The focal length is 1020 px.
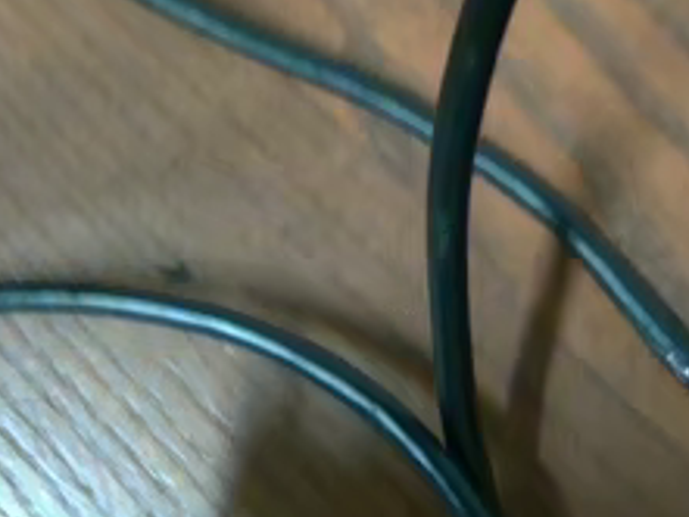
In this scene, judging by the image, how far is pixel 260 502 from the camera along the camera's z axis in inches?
5.59

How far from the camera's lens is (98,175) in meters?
0.154

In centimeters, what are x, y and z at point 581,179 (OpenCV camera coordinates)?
(3.5, -1.2, 14.9)

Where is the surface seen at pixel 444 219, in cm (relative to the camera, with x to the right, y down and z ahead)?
(1.4, -0.6, 14.3)

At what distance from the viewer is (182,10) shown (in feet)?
0.517

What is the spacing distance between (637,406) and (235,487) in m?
0.057

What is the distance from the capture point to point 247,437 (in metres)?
0.144

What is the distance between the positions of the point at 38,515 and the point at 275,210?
0.054 m

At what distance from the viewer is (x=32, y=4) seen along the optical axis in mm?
161

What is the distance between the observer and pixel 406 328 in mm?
146

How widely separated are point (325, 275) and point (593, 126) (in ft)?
0.151

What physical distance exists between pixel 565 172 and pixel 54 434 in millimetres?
83

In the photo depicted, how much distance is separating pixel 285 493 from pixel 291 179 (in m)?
0.046

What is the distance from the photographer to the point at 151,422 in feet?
0.477

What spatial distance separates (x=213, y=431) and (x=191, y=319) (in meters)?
0.016

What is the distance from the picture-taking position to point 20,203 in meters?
0.154

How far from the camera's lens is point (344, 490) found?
14.2 centimetres

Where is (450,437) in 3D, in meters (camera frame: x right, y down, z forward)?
(0.015, 0.025, 0.141)
